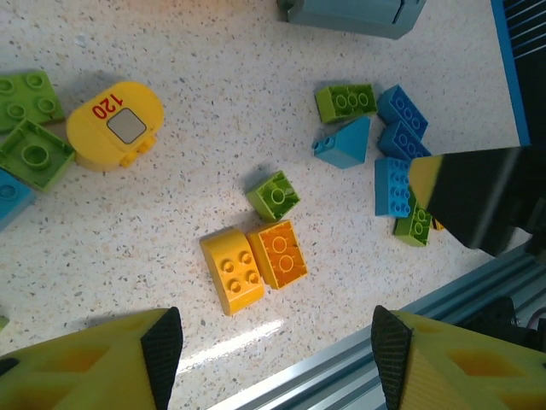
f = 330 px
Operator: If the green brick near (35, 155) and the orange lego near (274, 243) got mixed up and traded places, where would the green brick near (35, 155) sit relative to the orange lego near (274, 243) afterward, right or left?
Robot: right
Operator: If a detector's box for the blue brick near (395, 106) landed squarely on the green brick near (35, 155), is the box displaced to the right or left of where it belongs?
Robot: left
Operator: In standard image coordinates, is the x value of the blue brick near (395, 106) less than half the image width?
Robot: no
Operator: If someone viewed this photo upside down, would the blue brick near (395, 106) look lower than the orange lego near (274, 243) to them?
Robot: yes
